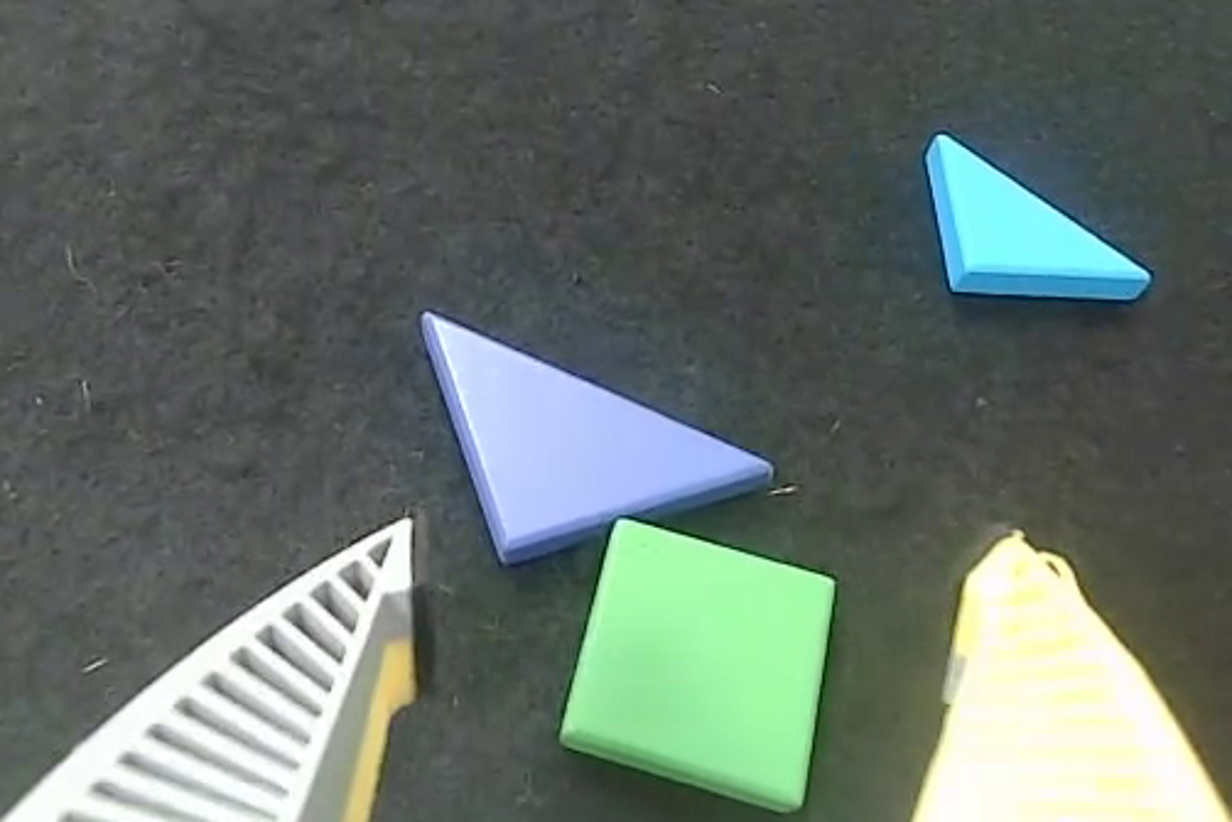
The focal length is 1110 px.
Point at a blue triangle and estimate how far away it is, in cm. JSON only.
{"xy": [1009, 229], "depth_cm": 20.6}
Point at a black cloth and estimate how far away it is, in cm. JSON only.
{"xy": [94, 74], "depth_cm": 23.4}
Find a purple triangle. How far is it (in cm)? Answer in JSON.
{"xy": [570, 442], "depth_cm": 18.3}
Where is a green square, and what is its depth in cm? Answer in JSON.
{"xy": [700, 666], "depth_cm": 16.3}
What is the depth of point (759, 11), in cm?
24.6
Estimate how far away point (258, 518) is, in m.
0.184
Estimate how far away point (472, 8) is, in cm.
24.5
